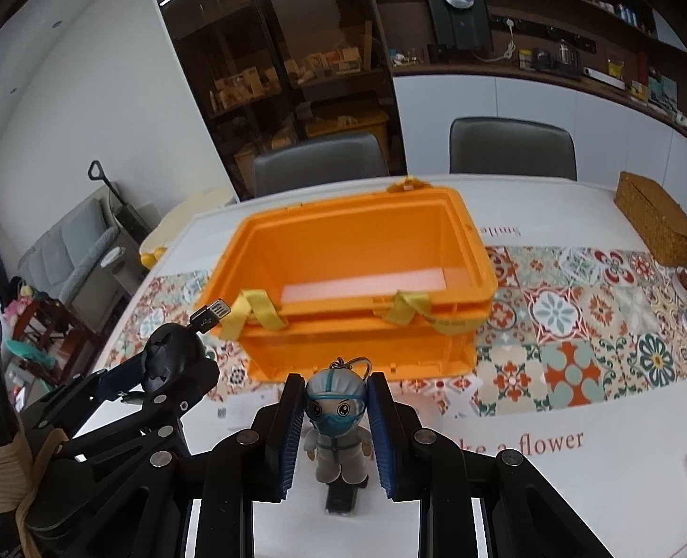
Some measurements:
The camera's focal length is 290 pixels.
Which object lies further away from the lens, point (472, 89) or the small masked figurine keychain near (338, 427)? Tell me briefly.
point (472, 89)

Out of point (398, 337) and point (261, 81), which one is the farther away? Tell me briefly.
The farther one is point (261, 81).

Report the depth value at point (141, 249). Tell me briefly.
Depth: 1420 mm.

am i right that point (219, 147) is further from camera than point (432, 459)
Yes

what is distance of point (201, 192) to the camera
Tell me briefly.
About 1758 mm from the camera.

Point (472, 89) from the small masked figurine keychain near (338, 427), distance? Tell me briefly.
roughly 1181 mm

